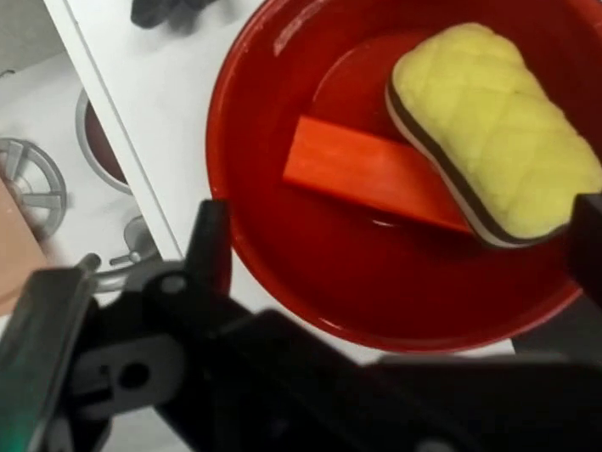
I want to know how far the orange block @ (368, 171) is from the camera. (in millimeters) 263 millimeters.
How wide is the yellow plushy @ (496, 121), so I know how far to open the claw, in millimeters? 48 millimeters.
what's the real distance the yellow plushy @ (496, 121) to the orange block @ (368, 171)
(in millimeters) 60 millimeters.
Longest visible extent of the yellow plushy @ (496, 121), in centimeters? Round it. 8 centimeters.
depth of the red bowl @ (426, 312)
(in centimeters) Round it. 25 centimeters.
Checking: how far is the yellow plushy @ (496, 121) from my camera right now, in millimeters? 222 millimeters.
